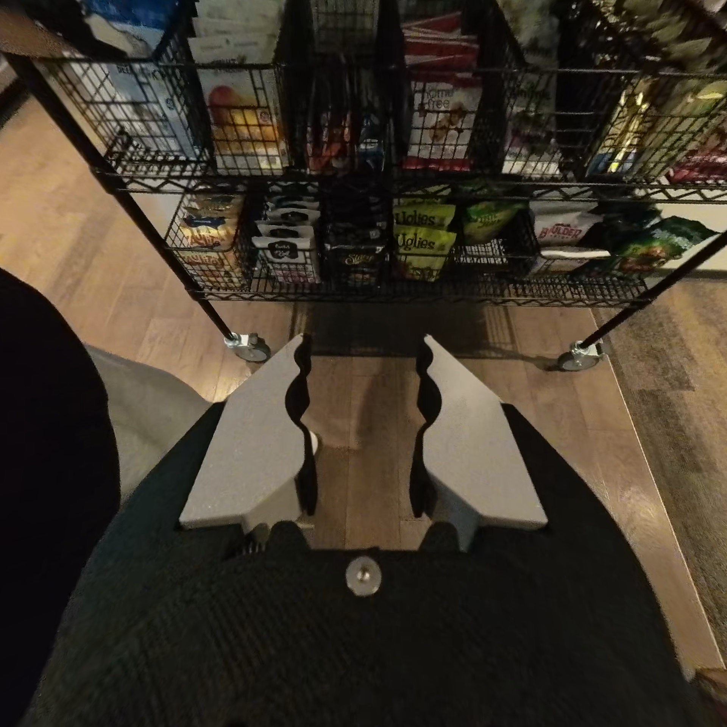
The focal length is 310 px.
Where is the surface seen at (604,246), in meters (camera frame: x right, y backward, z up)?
(0.538, -0.680, 0.261)

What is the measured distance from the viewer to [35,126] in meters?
1.820

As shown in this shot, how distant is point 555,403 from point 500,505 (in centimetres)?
125.6

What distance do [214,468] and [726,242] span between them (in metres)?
0.997

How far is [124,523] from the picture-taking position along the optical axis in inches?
2.39

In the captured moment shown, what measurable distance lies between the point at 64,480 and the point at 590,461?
1298 mm

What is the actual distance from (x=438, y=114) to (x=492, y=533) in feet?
2.045

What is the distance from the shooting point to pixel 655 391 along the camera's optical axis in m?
1.145

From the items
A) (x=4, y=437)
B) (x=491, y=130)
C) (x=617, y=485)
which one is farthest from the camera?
(x=617, y=485)

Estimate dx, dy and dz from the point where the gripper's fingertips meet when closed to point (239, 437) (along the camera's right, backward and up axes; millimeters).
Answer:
(-32, 74, -34)

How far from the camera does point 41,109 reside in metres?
1.896

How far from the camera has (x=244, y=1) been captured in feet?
1.476

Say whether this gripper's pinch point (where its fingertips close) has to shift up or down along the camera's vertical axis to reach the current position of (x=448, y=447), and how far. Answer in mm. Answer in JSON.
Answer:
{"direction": "down", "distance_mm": 36}

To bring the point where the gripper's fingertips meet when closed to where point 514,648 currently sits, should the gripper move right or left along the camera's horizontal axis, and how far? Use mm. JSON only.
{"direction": "right", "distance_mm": 21}

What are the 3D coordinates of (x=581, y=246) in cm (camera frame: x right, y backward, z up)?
(51.3, -71.6, 27.5)

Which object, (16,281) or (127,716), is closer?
(127,716)

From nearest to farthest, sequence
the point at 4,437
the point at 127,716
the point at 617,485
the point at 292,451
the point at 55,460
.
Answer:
1. the point at 127,716
2. the point at 292,451
3. the point at 4,437
4. the point at 55,460
5. the point at 617,485

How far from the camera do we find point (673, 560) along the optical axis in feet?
2.977

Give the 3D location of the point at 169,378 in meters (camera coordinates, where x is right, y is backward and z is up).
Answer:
(-0.303, -0.476, -0.024)

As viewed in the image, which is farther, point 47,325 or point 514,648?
point 47,325

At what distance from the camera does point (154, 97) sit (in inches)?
18.95

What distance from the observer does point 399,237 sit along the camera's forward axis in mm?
690

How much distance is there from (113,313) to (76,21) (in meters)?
1.196

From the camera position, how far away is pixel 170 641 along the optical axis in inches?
1.68

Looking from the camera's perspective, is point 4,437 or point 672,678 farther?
point 4,437

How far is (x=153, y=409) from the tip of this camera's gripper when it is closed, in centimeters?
37.8

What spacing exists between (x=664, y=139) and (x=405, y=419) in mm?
880
